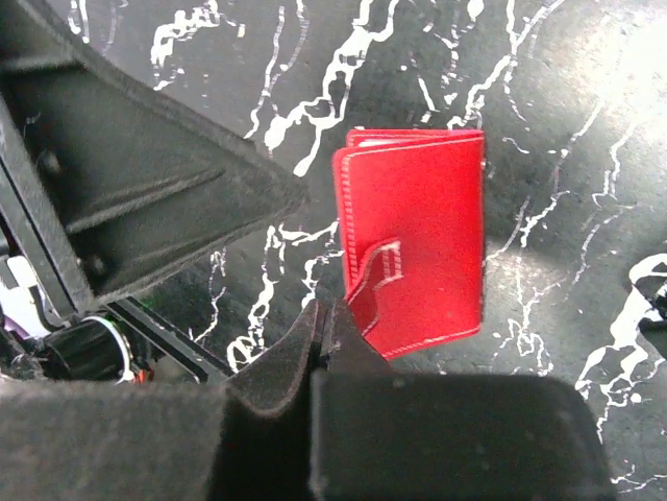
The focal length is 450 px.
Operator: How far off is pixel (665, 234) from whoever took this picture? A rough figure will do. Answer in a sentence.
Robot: Pixel (665, 234) lies at roughly 196 mm from the camera.
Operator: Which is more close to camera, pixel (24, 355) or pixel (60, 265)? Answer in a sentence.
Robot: Comparing pixel (24, 355) with pixel (60, 265), the nearer to the camera is pixel (60, 265).
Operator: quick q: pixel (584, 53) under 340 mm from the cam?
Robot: Yes.
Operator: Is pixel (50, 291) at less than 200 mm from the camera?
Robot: Yes.
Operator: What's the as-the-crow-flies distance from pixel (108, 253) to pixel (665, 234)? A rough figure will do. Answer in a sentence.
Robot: The distance of pixel (108, 253) from pixel (665, 234) is about 224 mm.
